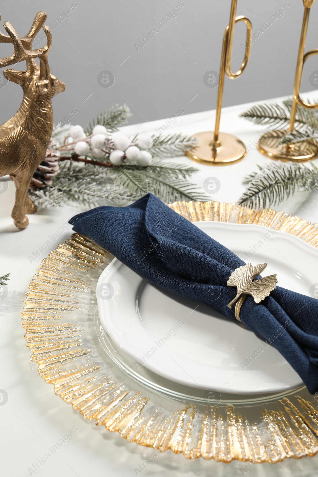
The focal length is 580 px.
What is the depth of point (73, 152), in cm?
72.9
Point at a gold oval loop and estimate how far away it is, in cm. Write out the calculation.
Pixel: (231, 47)
Endpoints: (232, 79), (244, 16)
Apparent span = sqrt((244 - 232)^2 + (79 - 16)^2) = 64 px
Physical span: about 7.9 cm
Depth = focal length * physical span / apparent span = 580 * 7.9 / 64 = 71.6 cm
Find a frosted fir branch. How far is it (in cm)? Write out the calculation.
Pixel: (119, 184)
Endpoints: (30, 192), (195, 184)
Apparent span = sqrt((195 - 30)^2 + (192 - 184)^2) = 165 px
Physical span: about 19.8 cm
Depth = focal length * physical span / apparent span = 580 * 19.8 / 165 = 69.6 cm
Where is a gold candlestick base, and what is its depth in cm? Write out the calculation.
Pixel: (217, 149)
Endpoints: (185, 151), (245, 149)
Apparent span = sqrt((245 - 185)^2 + (151 - 149)^2) = 60 px
Physical span: about 8.1 cm
Depth = focal length * physical span / apparent span = 580 * 8.1 / 60 = 78.3 cm
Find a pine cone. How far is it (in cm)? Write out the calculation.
Pixel: (47, 168)
Endpoints: (38, 186), (55, 143)
Apparent span = sqrt((55 - 38)^2 + (186 - 143)^2) = 46 px
Physical span: about 5.5 cm
Depth = focal length * physical span / apparent span = 580 * 5.5 / 46 = 69.3 cm
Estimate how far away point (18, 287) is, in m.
0.578
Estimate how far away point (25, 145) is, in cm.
59.5
